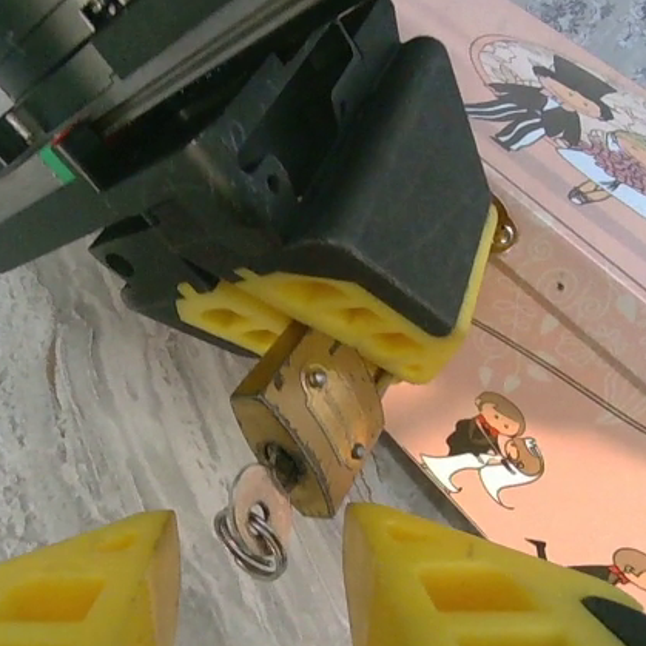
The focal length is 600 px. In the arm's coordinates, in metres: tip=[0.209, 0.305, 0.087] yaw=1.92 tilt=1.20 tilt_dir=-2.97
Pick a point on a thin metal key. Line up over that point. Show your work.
Thin metal key: pixel (252, 524)
Going straight down, the gripper lands at: (143, 639)
Offset right in the image ≈ 0.004 m
Offset up in the image ≈ 0.008 m
Image right, in the arm's axes = (cos(yaw), sin(yaw)) = (cos(1.92), sin(1.92)) = (-0.342, 0.940)
Image up, in the arm's axes = (-sin(yaw), cos(yaw)) = (-0.940, -0.342)
Move = offset right × image right + offset up × image up = 0.004 × (-0.342, 0.940) + 0.008 × (-0.940, -0.342) = (-0.009, 0.001) m
New position = tip + move = (0.209, 0.305) + (-0.009, 0.001) = (0.200, 0.306) m
Length of the move = √((-0.009)² + 0.001²) = 0.009 m
Lined up already (within 0.02 m)? 0.009 < 0.02, so yes
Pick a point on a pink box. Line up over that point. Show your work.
Pink box: pixel (605, 347)
Going straight down, the gripper lands at: (143, 639)
Offset right in the image ≈ 0.080 m
Offset up in the image ≈ 0.048 m
Image right, in the arm's axes = (cos(yaw), sin(yaw)) = (cos(1.92), sin(1.92)) = (-0.342, 0.940)
Image up, in the arm's axes = (-sin(yaw), cos(yaw)) = (-0.940, -0.342)
Move = offset right × image right + offset up × image up = 0.080 × (-0.342, 0.940) + 0.048 × (-0.940, -0.342) = (-0.072, 0.059) m
New position = tip + move = (0.209, 0.305) + (-0.072, 0.059) = (0.137, 0.364) m
Length of the move = √((-0.072)² + 0.059²) = 0.093 m
Lined up already (within 0.02 m)? 0.093 ≥ 0.02, so no
